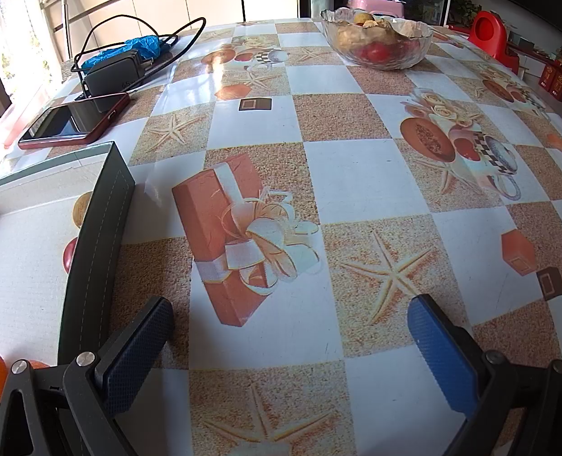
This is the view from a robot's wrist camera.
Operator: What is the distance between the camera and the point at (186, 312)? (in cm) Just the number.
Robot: 11.0
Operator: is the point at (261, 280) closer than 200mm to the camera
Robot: Yes
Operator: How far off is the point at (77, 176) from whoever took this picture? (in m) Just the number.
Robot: 0.142
